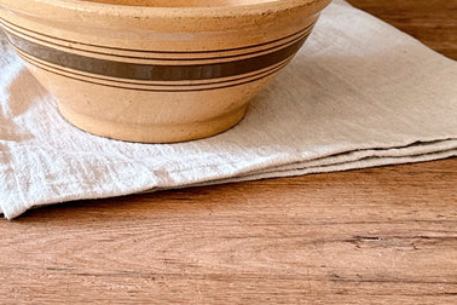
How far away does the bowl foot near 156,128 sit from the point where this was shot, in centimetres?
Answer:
~86.8 cm
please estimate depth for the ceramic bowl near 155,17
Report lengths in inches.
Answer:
~31.1 in
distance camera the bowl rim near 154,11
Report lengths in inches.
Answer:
~31.2 in
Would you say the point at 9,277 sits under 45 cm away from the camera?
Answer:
no
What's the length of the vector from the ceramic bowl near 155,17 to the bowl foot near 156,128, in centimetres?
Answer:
~11.2 cm
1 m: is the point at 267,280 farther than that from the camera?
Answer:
no
